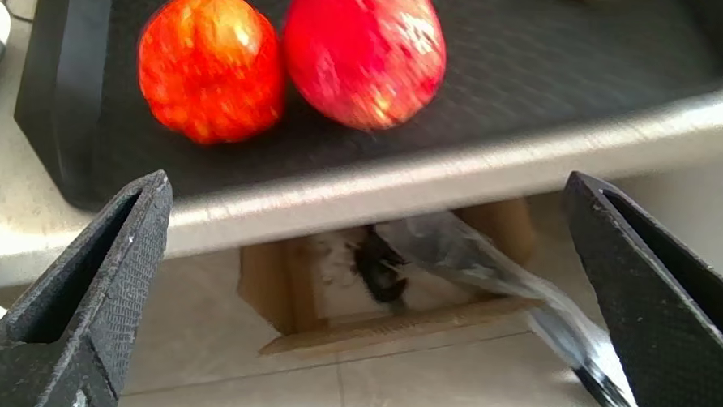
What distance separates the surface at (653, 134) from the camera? 280 millimetres.
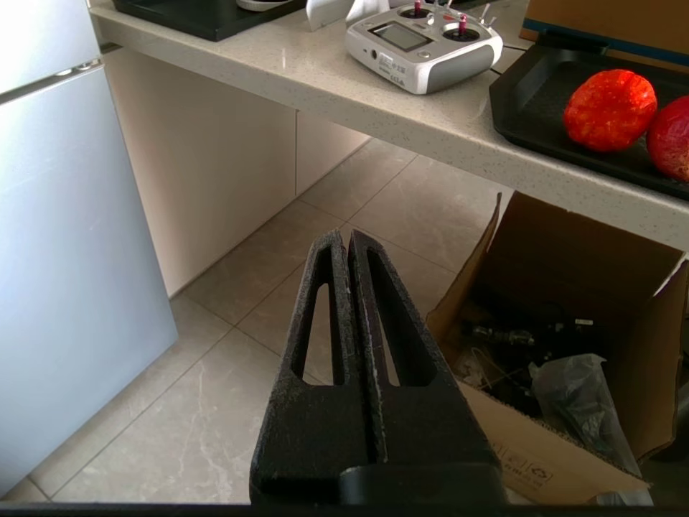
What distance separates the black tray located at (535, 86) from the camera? 601 millimetres.
